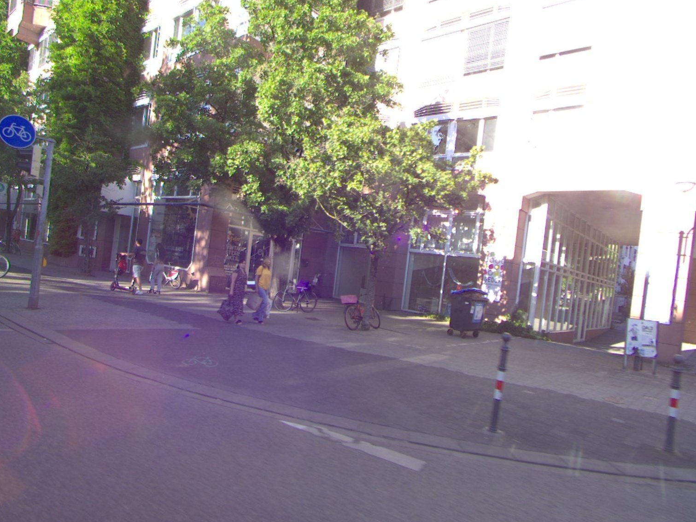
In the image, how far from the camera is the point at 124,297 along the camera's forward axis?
13457 mm

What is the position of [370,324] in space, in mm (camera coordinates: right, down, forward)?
(639, 1765, 13169)

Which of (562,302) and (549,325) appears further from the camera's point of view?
(562,302)

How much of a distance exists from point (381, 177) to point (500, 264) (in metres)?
8.23

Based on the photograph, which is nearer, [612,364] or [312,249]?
[612,364]

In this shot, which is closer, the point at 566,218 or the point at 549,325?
the point at 549,325

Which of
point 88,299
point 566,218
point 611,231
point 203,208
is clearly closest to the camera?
point 88,299

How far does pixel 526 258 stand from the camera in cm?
1724

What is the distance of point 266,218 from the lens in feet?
40.9

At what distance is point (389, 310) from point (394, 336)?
21.8 ft

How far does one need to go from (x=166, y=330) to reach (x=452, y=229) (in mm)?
13338

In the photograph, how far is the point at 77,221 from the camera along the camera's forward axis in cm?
1796

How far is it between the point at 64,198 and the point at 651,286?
71.0 feet

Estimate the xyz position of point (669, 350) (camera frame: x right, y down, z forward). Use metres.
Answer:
(9.32, 2.52, 13.37)

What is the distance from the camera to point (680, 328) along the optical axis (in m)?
13.3

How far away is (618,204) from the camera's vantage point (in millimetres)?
16802

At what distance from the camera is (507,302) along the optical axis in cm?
1648

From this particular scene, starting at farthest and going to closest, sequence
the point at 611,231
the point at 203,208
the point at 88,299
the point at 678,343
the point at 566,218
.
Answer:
the point at 611,231
the point at 566,218
the point at 203,208
the point at 678,343
the point at 88,299

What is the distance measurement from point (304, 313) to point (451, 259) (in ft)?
23.5

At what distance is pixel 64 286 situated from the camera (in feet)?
45.5

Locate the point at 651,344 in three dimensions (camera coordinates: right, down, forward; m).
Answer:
(7.47, 1.98, 11.33)

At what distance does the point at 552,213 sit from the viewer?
66.0 feet

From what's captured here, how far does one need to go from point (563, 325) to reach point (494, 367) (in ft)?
39.6
